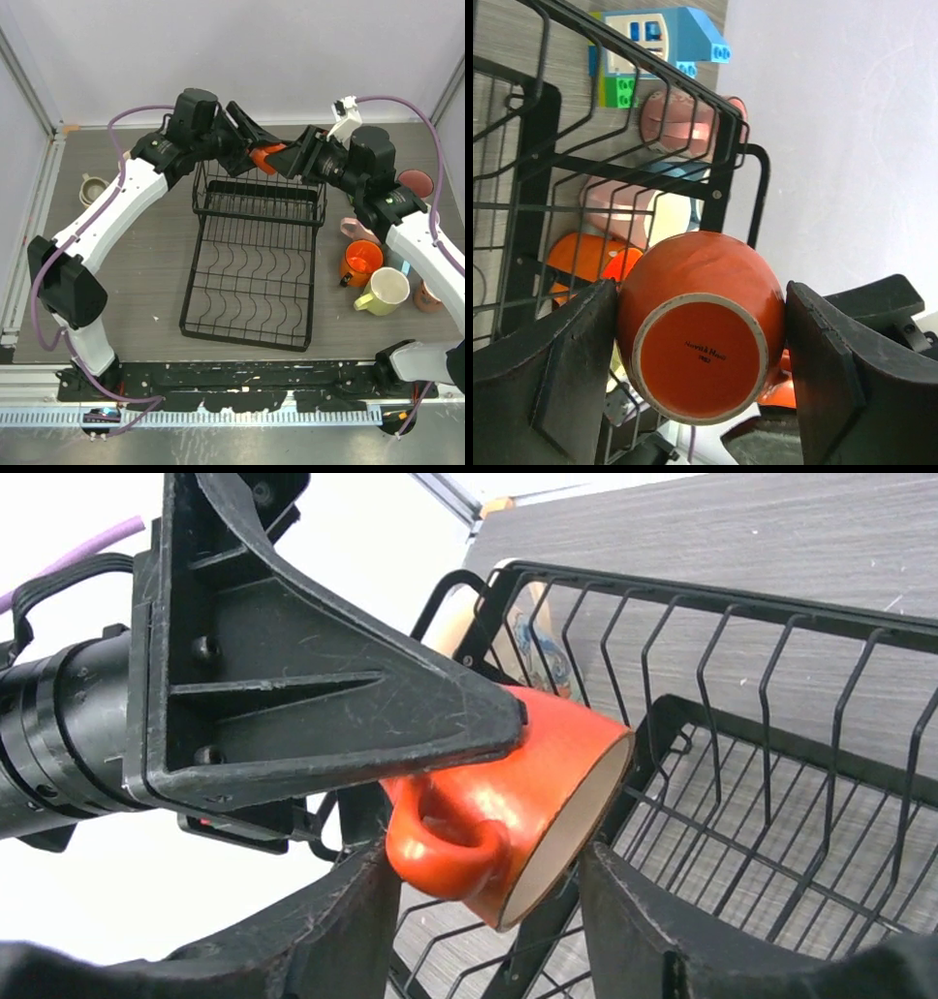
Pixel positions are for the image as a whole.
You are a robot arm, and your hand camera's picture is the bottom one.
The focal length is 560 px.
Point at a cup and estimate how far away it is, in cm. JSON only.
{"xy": [534, 779], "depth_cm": 12.4}
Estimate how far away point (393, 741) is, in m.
0.13
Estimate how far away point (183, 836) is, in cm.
73.4
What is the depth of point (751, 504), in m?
0.50
